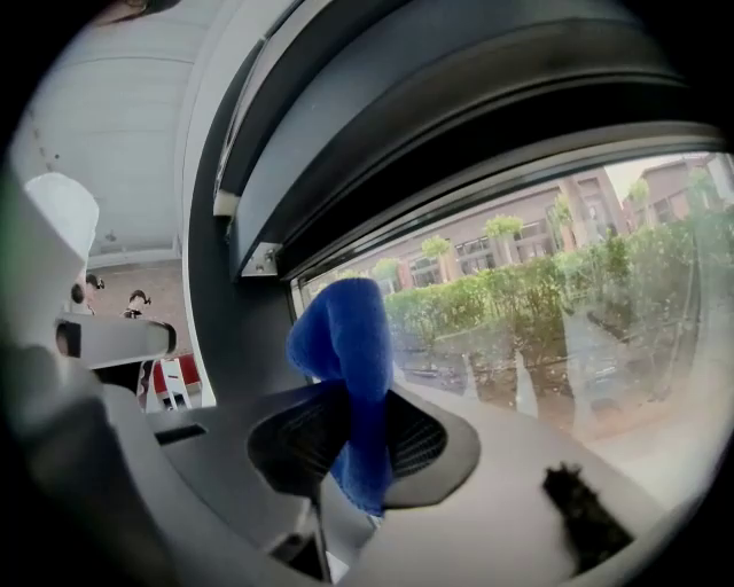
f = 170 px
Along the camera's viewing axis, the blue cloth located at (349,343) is 9.1 centimetres out.
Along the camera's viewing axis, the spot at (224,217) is 15.8 centimetres out.
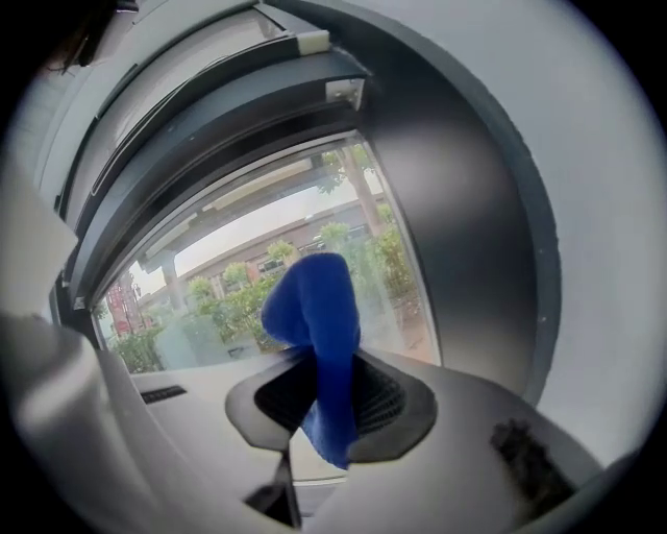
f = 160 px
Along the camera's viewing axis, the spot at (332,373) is 8.4 centimetres out.
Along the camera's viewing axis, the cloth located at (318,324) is 8.8 centimetres out.
